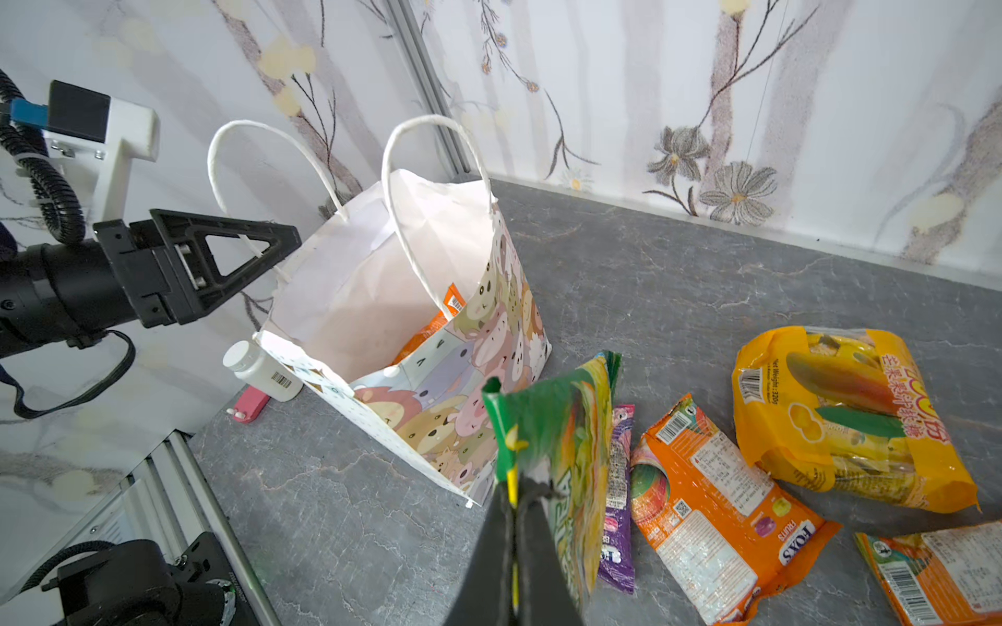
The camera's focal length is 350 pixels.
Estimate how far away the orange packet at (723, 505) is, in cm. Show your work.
True size ~ 12.1 cm
Edges: (668, 569), (757, 467)
Size in the image = sqrt((757 - 668)**2 + (569 - 467)**2) = 135 px
Depth = focal length * true size / size in the image = 350 * 12.1 / 135 = 31.4 cm
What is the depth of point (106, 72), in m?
0.426
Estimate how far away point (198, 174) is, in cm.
51.7
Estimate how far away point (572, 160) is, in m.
0.684
